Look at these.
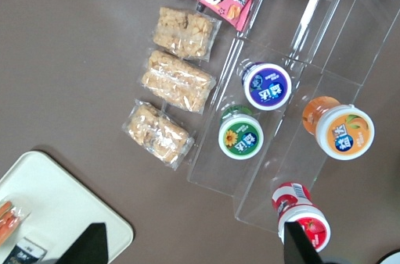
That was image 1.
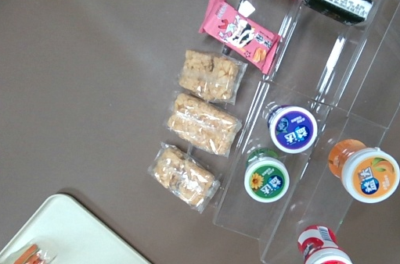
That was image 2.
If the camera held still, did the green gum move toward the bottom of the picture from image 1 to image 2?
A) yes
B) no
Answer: A
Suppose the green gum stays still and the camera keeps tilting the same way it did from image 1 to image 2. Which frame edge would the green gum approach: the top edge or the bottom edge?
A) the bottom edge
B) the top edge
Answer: A
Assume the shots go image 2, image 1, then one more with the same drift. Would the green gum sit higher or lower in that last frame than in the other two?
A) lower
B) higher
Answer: B
